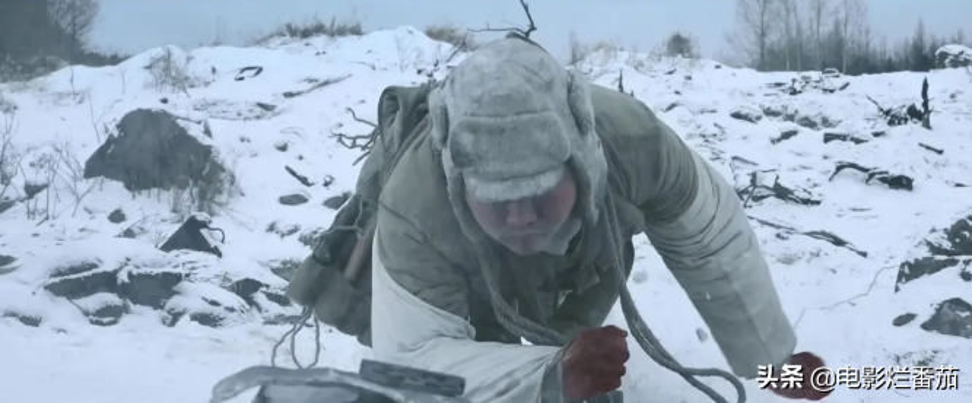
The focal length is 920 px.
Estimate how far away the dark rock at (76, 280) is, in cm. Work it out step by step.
Edge pixels: (43, 286), (117, 274)
True size ≈ 26.8 cm
Apparent size = √((117 - 43)² + (286 - 274)²) = 75 px
Depth = focal length × true size / apparent size = 920 × 26.8 / 75 = 328.7 cm
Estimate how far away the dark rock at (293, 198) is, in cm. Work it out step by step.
Edge pixels: (278, 202), (307, 197)
True size ≈ 17.3 cm
Apparent size = √((307 - 278)² + (202 - 197)²) = 29 px
Depth = focal length × true size / apparent size = 920 × 17.3 / 29 = 548.8 cm
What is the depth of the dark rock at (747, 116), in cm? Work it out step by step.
Edge pixels: (731, 111), (761, 119)
True size ≈ 22.9 cm
Apparent size = √((761 - 731)² + (119 - 111)²) = 31 px
Depth = focal length × true size / apparent size = 920 × 22.9 / 31 = 679.6 cm
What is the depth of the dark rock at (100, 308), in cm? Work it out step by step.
Edge pixels: (71, 300), (130, 309)
True size ≈ 20.6 cm
Apparent size = √((130 - 71)² + (309 - 300)²) = 60 px
Depth = focal length × true size / apparent size = 920 × 20.6 / 60 = 315.9 cm
